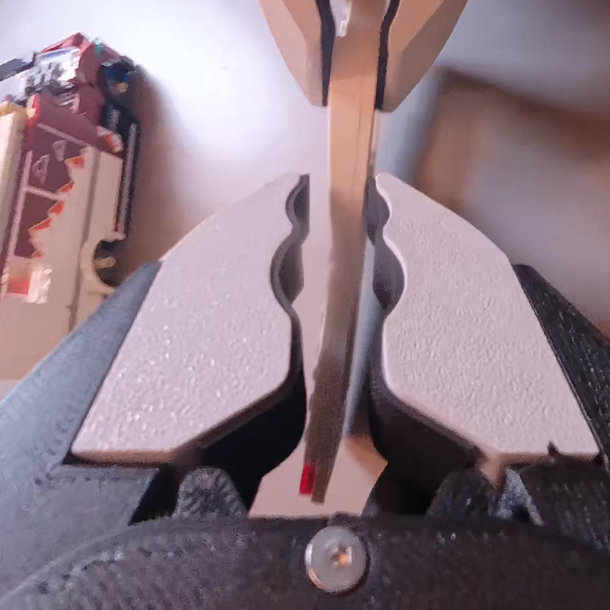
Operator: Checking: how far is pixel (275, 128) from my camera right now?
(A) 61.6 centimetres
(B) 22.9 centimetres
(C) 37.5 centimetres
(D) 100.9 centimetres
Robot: B
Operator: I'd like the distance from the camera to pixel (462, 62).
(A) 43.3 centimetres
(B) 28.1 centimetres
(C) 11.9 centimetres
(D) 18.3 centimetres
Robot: D
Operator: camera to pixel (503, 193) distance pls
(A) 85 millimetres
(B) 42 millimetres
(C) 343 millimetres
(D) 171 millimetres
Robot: D
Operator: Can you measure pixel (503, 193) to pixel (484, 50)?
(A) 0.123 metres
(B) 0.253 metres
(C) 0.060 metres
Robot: C
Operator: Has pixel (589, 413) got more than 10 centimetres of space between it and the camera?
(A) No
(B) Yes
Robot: A
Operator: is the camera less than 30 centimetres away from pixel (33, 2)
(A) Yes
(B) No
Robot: B
